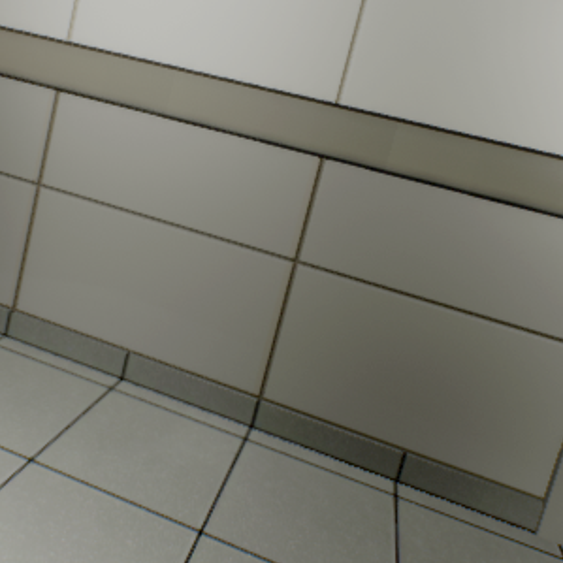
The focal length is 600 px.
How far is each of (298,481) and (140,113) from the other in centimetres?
131

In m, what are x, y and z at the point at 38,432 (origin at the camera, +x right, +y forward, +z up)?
(-0.73, 1.82, -0.43)

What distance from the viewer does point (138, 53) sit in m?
1.98

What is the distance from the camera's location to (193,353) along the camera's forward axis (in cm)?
220

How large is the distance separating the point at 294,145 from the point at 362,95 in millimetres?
272

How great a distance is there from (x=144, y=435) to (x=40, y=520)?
0.49 meters

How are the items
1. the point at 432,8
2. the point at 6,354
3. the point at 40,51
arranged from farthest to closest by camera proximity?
the point at 6,354, the point at 40,51, the point at 432,8

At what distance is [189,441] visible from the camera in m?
2.01

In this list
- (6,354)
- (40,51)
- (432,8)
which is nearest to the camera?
(432,8)

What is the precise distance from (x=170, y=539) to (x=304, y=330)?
79cm

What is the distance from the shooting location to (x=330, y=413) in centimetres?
216

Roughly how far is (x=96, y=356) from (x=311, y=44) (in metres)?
1.36

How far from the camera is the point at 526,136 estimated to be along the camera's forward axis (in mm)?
1858

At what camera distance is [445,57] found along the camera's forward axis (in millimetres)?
1838

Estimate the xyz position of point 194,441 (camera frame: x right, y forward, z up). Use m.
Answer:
(-0.29, 2.02, -0.49)

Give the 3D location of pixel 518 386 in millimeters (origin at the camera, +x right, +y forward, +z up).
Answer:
(725, 2038, -305)

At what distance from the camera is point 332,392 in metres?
2.14

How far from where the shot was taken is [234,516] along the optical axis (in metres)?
1.74

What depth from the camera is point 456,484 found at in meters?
2.13

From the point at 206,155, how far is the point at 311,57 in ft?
1.59

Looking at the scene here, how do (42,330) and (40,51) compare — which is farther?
(42,330)

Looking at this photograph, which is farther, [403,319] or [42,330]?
[42,330]
